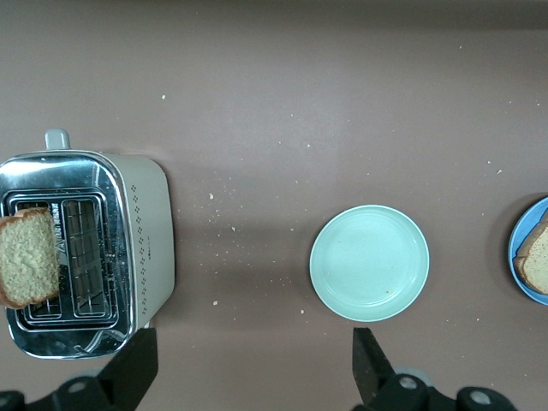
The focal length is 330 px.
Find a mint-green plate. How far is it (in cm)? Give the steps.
Pixel: (370, 259)
Opposite edges: (310, 263), (428, 263)
Size in the image = 428 − 310 = 118 px
Physical size ≈ 19.8 cm
Depth = focal length × physical size ÷ size in the image = 330 × 19.8 ÷ 118 = 55.4 cm
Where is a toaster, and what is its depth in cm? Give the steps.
Pixel: (107, 200)
Opposite edges: (82, 151), (94, 356)
Size in the image = √((94 − 82)² + (356 − 151)²) = 205 px
Physical size ≈ 24.3 cm
Depth = focal length × physical size ÷ size in the image = 330 × 24.3 ÷ 205 = 39.1 cm
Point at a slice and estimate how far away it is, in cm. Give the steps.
Pixel: (29, 265)
Opposite edges: (29, 209), (29, 303)
Size in the image = 303 − 209 = 94 px
Physical size ≈ 10.4 cm
Depth = focal length × physical size ÷ size in the image = 330 × 10.4 ÷ 94 = 36.5 cm
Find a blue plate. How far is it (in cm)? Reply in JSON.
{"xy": [533, 214], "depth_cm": 54.8}
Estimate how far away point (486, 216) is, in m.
0.561
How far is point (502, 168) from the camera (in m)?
0.552
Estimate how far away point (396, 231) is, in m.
0.555
